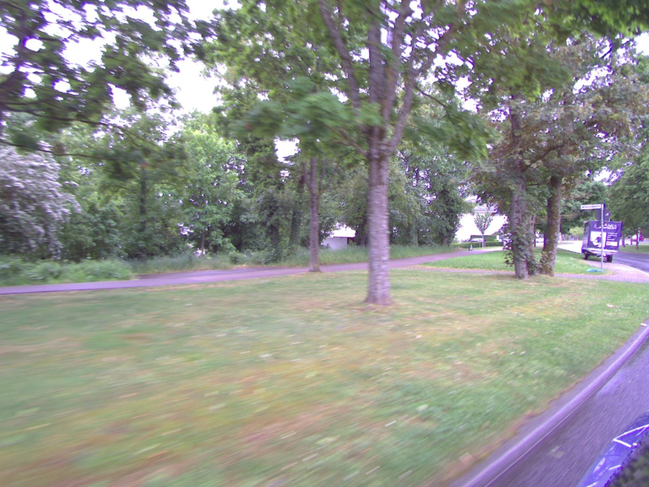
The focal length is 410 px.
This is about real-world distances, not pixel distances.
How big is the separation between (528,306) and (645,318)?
188 centimetres

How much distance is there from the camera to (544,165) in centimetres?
1521

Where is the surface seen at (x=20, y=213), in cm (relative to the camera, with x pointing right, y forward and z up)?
(-1128, 1442, 107)

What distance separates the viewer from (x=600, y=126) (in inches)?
472

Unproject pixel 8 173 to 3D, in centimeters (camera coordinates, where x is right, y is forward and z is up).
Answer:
(-1193, 1464, 255)

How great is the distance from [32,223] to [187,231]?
2269cm

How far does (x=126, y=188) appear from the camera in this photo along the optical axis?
2149cm

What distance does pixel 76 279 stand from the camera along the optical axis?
1337 centimetres

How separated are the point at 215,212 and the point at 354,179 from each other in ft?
38.7

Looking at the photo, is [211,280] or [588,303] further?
[211,280]

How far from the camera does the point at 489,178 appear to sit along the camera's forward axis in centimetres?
1303

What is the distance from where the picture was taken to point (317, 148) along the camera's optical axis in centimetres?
774

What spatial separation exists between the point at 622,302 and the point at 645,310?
3.32 feet

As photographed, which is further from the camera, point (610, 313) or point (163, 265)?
point (163, 265)

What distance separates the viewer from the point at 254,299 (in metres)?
7.38

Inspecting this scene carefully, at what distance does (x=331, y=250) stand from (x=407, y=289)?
43.6 feet

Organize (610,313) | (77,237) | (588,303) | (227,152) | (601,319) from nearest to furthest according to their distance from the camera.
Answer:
(601,319) < (610,313) < (588,303) < (77,237) < (227,152)

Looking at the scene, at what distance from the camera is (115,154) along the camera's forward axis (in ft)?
28.7

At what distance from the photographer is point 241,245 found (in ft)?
131

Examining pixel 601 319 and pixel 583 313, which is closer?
pixel 601 319

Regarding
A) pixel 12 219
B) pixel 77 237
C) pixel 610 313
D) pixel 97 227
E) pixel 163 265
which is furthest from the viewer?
pixel 97 227

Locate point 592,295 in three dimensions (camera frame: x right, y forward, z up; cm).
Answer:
(643, 1026, -119)

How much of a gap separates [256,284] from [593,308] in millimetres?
7440
